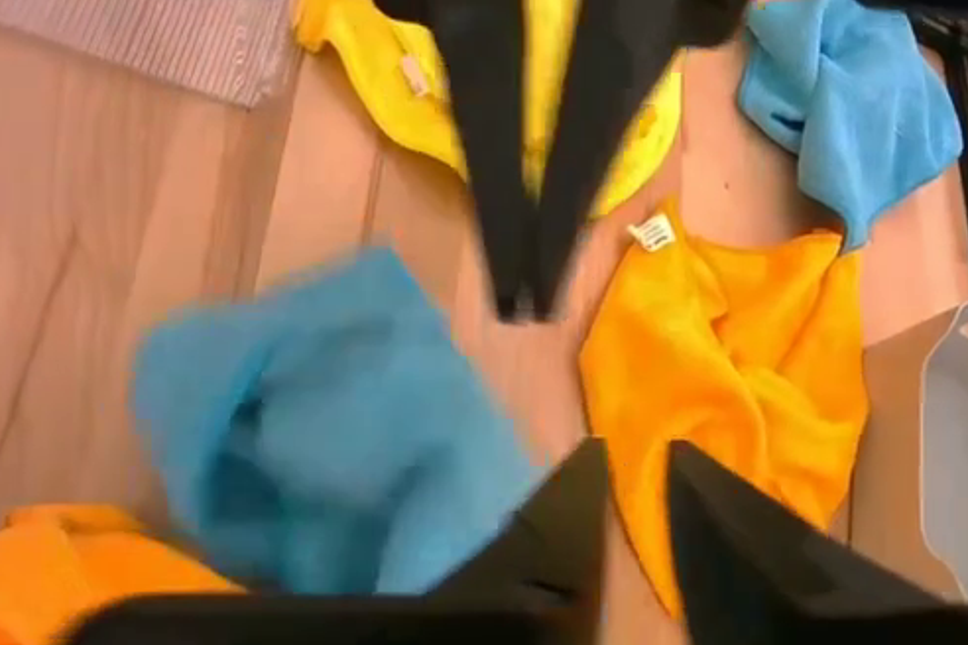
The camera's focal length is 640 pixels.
Looking through the camera, how would the blue towel at (x=841, y=91) have to move, left/right, up/down and forward/back, to end up at the orange microfiber towel at (x=665, y=376)? I need it in meters. Answer: 0.138m left / 0.196m down / 0.107m back
relative to the cloth at (x=71, y=557), is the orange microfiber towel at (x=665, y=376) down or up in the photo Answer: Up
Which way must the blue towel at (x=841, y=91) move to reach the cloth at (x=71, y=557), left or right? Answer: Left
